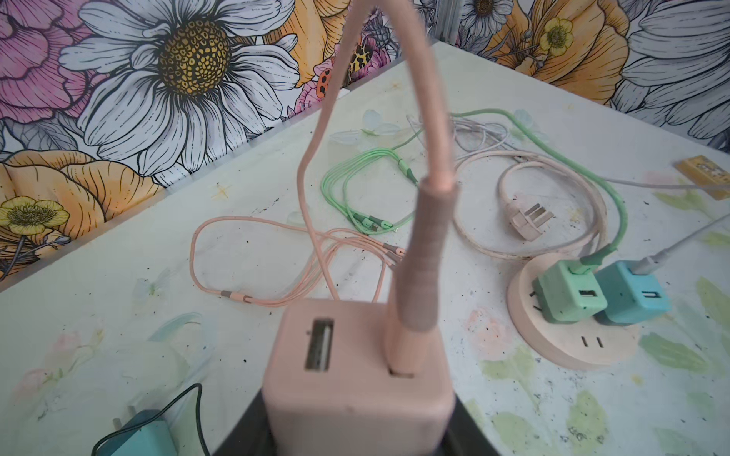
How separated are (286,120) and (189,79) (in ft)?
0.569

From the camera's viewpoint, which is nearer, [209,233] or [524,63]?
[209,233]

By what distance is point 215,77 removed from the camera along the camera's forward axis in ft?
1.231

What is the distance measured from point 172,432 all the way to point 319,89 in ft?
1.726

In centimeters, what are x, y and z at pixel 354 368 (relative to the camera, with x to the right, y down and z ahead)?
(-0.2, 2.9, 5.7)

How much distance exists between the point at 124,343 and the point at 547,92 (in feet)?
2.396

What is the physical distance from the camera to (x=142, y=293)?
304mm

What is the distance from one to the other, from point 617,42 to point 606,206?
32.5 centimetres

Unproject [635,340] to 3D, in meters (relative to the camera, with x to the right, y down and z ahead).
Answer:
(0.238, 0.092, 0.241)

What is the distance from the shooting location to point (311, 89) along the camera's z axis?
1.648 feet

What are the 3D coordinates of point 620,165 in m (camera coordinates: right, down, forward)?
(0.369, -0.085, 0.387)

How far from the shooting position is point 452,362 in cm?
26.0

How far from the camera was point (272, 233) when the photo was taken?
344mm

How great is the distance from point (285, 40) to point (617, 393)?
0.581 m

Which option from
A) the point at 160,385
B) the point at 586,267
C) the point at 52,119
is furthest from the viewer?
the point at 52,119

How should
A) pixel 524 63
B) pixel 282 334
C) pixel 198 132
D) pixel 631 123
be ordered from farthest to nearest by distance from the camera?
pixel 524 63
pixel 631 123
pixel 198 132
pixel 282 334

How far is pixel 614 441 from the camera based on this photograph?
0.748ft

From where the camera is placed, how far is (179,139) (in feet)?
1.283

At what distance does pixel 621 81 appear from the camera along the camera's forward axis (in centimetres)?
48.7

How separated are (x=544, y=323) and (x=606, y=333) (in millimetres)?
50

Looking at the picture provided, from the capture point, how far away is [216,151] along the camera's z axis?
44.2cm

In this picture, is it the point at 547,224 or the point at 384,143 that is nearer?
the point at 547,224

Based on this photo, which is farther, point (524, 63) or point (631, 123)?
point (524, 63)
